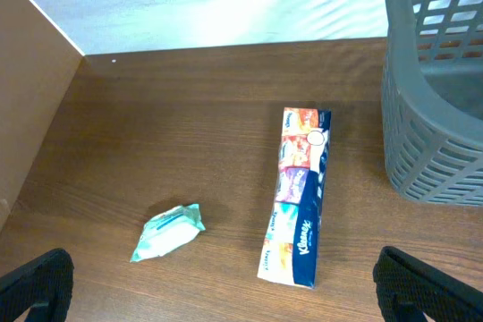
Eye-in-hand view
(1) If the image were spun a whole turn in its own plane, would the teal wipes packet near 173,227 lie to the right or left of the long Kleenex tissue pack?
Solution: left
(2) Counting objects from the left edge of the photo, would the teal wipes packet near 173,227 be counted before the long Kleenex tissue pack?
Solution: yes
